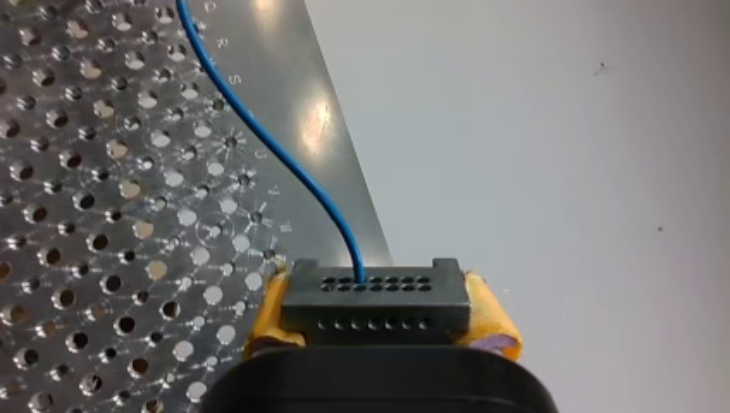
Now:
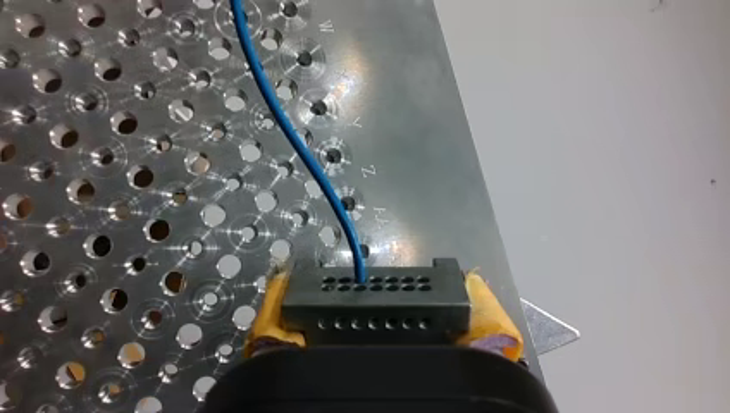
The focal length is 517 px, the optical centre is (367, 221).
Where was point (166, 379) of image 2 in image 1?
out of view
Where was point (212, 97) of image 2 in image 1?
[195, 295]
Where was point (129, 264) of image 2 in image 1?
out of view
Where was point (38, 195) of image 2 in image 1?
[57, 392]
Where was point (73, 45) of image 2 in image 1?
[82, 267]
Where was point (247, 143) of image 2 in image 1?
[223, 330]
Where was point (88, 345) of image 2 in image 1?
out of view
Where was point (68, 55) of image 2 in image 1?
[78, 276]
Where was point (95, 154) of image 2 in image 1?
[102, 353]
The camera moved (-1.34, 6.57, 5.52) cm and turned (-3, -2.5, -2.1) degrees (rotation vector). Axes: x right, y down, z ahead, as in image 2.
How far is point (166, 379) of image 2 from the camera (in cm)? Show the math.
In image 1: out of view, so can't triangulate
Estimated depth ≈ 18.5 cm
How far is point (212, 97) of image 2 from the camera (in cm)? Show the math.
In image 1: (195, 295)
Lens distortion: small
Without the rotation = (195, 295) rotated by (3, 2.5, 2.1) degrees = (219, 261)
Shift in y = 261 - 97 = 164 px
Pixels from centre = 261 - 221 = 40 px
Depth = (focal length · move down - pixels from centre · move ahead) / shift = (517 · 6.57 - 40 · 5.52) / 164 = (3396.69 - 220.8) / 164 = 3175.89 / 164 = 19.4 cm
